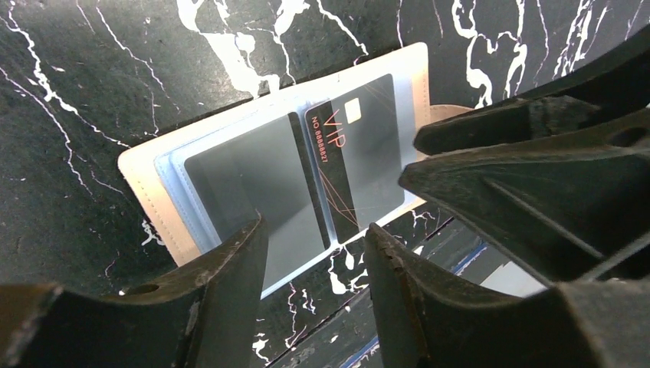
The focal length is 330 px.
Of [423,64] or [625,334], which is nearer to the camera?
[625,334]

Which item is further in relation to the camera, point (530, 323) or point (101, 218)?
point (101, 218)

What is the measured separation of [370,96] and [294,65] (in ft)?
0.157

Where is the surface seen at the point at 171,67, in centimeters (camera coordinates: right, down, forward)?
(-5.6, -4.5, 12.5)

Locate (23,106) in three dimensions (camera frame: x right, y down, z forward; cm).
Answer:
(-9.6, -2.6, 10.7)

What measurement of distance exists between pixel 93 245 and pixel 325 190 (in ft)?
0.364

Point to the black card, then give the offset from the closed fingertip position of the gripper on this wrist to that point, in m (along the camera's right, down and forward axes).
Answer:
(338, 169), offset (0.013, -0.027, 0.035)

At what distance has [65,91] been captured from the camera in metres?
0.111

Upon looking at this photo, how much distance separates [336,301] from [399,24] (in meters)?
0.180

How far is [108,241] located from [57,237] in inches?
0.68

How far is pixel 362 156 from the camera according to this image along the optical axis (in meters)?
0.190

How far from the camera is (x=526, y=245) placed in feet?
0.460

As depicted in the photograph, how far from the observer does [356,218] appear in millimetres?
207

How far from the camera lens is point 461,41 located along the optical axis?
0.199m

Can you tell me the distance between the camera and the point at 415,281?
7.9 cm

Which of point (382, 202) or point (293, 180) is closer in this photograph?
point (293, 180)

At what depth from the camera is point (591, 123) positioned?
140 mm

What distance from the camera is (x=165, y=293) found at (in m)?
0.068
